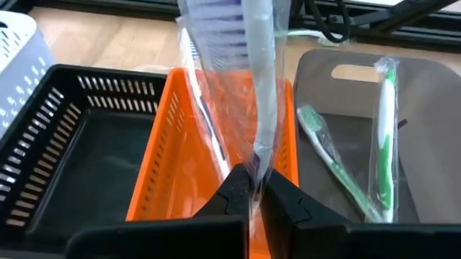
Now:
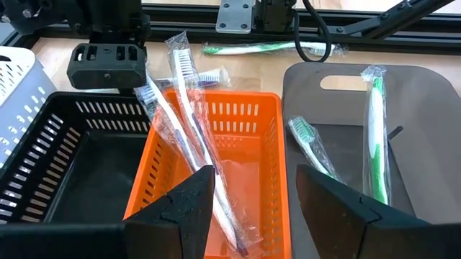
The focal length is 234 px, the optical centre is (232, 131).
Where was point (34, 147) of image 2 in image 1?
[34, 121]
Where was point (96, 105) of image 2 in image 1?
[99, 81]
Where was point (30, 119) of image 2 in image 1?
[30, 92]
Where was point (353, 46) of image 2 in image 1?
[360, 38]
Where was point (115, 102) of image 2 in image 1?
[120, 79]
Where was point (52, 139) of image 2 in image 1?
[52, 115]
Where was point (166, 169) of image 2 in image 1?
[172, 151]
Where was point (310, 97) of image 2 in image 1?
[320, 86]
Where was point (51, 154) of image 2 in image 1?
[51, 130]
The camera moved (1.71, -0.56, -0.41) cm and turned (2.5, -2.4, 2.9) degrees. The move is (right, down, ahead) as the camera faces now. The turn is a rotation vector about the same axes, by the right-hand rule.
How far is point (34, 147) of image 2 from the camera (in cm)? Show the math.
Match in image 1: (34, 121)
Lens distortion: small
Without the rotation = (34, 121) rotated by (-2.5, 2.4, -2.9) degrees = (50, 141)
Shift in x = 50 - 34 = 16 px
Pixels from centre = 50 - 232 = -182 px
Depth = (focal length × move right - pixels from centre × move ahead) / shift = (234 × 1.71 - (-182) × (-0.41)) / 16 = (400.14 - 74.62) / 16 = 325.52 / 16 = 20.3 cm
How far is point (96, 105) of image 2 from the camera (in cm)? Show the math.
Match in image 1: (99, 81)
Lens distortion: small
Without the rotation = (99, 81) rotated by (-2.5, 2.4, -2.9) degrees = (111, 99)
Shift in x = 111 - 96 = 15 px
Pixels from centre = 111 - 232 = -121 px
Depth = (focal length × move right - pixels from centre × move ahead) / shift = (234 × 1.71 - (-121) × (-0.41)) / 15 = (400.14 - 49.61) / 15 = 350.53 / 15 = 23.4 cm
